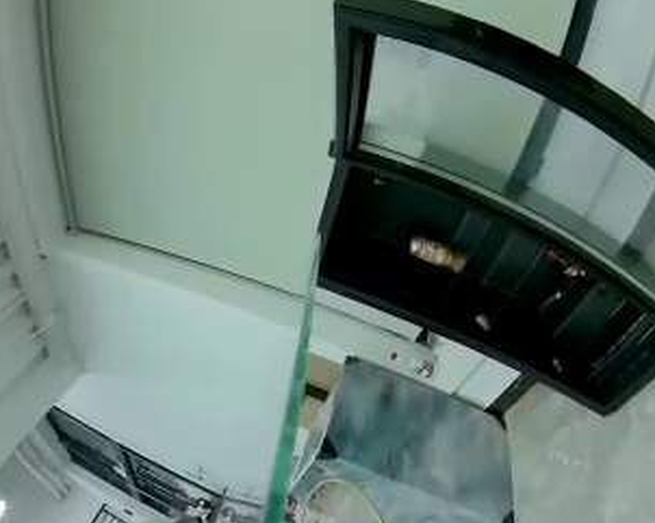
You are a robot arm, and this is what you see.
Q: Which of pixel (24,100) and pixel (81,309) is at the greater distance from the camera?
A: pixel (81,309)
Q: Compute the depth of pixel (215,105) in camera coordinates. Use inches.
A: 44.1 inches
Q: What's the as-the-crow-flies distance from pixel (358,335) to pixel (81,309) in inches?
A: 60.6 inches
Q: How far off is pixel (248,189) from whoever took this picture in inches?
A: 49.0 inches
Q: What depth does the camera see pixel (358,335) at in inches?
A: 52.5 inches
